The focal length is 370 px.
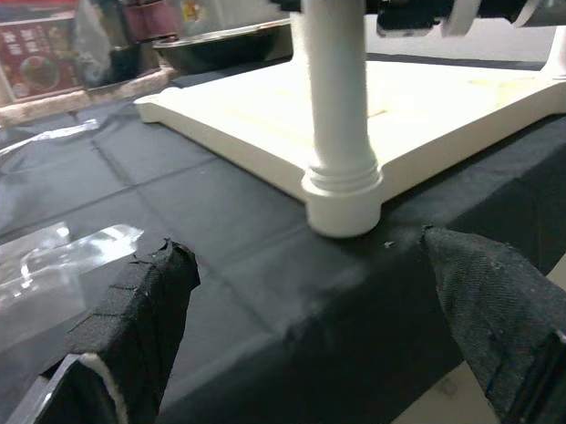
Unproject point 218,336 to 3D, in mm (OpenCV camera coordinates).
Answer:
(-36, 70, 210)

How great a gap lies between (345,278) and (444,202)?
0.113 m

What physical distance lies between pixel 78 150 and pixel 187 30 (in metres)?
0.666

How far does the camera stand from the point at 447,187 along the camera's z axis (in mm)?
309

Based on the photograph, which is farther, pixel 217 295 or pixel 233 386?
pixel 217 295

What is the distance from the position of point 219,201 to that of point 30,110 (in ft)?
3.313

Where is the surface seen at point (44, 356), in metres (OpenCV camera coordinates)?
(-0.135, 0.081, 0.214)

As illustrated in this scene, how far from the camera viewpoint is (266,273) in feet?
0.834

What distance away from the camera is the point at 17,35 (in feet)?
3.361

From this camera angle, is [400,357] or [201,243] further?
[201,243]

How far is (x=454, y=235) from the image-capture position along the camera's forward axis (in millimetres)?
92

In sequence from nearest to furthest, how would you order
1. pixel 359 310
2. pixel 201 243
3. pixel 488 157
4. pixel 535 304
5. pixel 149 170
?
pixel 535 304, pixel 359 310, pixel 201 243, pixel 488 157, pixel 149 170

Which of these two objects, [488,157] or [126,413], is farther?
[488,157]

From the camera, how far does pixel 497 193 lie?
29.0 cm

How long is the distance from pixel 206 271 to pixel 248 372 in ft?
0.299

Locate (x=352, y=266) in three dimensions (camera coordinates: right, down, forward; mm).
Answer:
(46, 36, 246)

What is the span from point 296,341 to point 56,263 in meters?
0.208

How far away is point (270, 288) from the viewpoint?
24.0 cm

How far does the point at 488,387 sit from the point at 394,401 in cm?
20.0

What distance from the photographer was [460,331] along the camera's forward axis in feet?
0.280

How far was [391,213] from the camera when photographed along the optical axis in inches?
11.44

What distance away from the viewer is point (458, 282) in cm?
8.6

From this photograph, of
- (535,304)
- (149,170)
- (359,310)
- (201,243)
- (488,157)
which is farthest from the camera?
(149,170)
